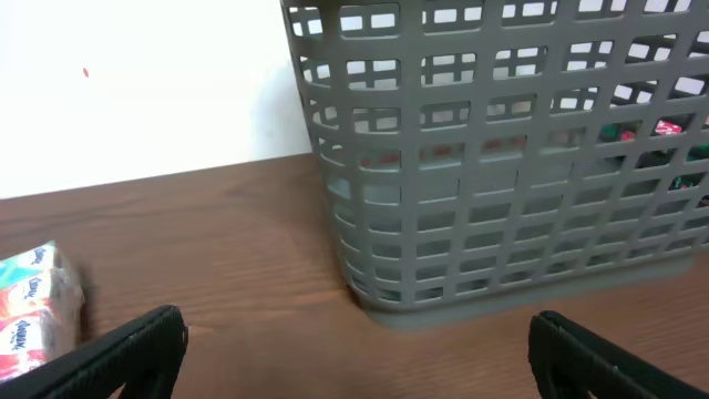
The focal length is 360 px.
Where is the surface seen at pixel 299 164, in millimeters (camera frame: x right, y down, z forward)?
(-93, -58, 585)

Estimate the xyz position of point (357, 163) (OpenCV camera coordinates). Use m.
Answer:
(0.000, -0.020, 0.196)

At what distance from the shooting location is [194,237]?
16.79 inches

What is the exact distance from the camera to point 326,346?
0.287 metres

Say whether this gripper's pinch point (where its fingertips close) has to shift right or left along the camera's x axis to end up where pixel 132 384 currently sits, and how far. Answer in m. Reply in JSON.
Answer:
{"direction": "left", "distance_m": 0.051}

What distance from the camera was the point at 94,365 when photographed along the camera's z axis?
0.065 m

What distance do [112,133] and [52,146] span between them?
0.285 ft

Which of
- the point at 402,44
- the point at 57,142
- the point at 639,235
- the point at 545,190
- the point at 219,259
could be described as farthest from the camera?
the point at 57,142

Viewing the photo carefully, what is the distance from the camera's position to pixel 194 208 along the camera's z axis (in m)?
0.485

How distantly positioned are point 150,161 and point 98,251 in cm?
20.0

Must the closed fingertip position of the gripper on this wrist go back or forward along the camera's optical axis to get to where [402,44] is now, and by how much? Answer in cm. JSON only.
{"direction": "forward", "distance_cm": 5.9}

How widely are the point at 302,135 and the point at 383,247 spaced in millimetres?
409

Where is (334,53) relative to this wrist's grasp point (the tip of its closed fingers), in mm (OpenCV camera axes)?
(-9, -100, 68)

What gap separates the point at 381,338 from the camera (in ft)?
0.956

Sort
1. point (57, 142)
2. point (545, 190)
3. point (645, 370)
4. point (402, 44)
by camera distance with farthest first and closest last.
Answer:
point (57, 142)
point (545, 190)
point (402, 44)
point (645, 370)

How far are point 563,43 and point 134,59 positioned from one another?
0.542 metres

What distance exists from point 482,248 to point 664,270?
0.220 meters

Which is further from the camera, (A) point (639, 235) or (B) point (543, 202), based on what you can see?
(A) point (639, 235)

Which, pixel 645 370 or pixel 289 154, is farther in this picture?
pixel 289 154

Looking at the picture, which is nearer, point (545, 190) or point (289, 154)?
point (545, 190)

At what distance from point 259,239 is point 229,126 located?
244 mm

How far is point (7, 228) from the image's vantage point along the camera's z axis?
469 mm

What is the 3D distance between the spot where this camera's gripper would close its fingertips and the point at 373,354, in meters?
0.203

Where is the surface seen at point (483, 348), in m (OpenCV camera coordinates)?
(0.098, 0.115, 0.277)

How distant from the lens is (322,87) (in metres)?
0.179

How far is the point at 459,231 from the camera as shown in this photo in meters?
0.227

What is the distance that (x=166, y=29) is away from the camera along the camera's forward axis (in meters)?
0.490
